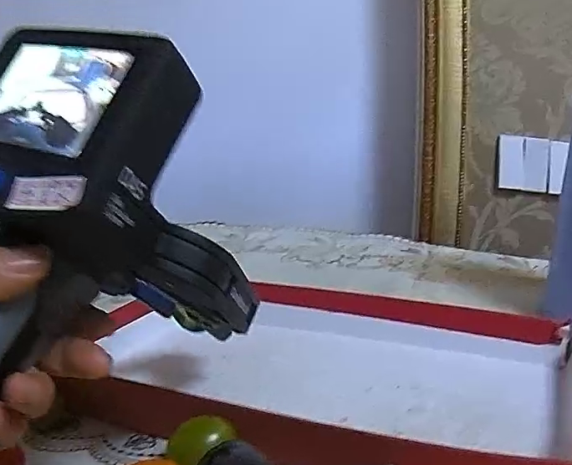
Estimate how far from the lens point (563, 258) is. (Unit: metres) 0.513 metres
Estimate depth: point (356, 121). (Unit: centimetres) 113.0 centimetres
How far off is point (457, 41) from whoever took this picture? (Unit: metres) 0.972 metres
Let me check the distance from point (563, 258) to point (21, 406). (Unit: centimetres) 46.0 centimetres
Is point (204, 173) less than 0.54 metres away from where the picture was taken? no
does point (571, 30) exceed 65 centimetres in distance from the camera yes
